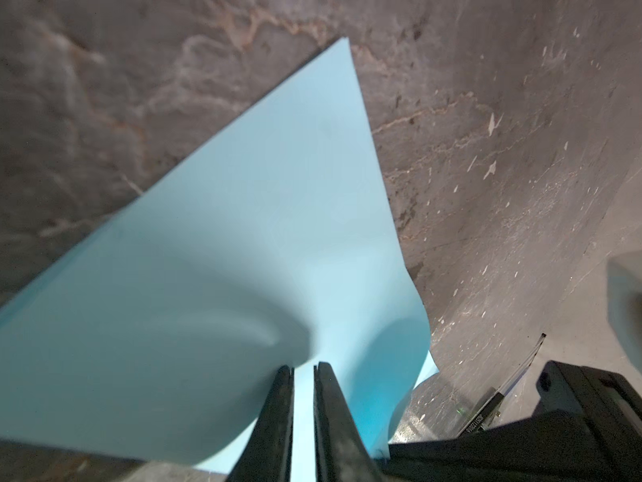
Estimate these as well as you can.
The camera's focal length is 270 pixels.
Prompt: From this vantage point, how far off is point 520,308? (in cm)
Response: 32.7

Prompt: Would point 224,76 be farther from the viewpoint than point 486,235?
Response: Nope.

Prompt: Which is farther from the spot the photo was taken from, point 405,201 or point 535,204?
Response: point 535,204

